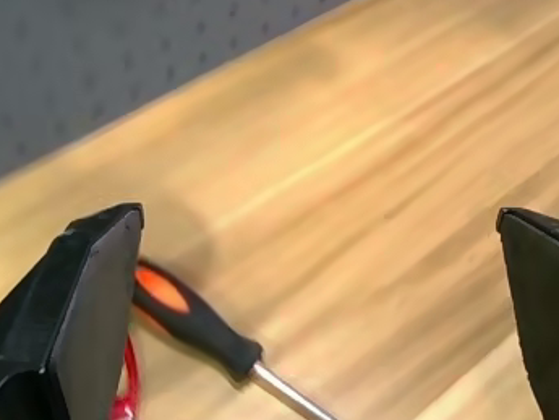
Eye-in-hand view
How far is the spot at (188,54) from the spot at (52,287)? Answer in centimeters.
30.9 cm
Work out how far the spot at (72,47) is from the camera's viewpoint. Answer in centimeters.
32.6 cm
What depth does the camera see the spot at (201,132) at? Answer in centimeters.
38.1 cm
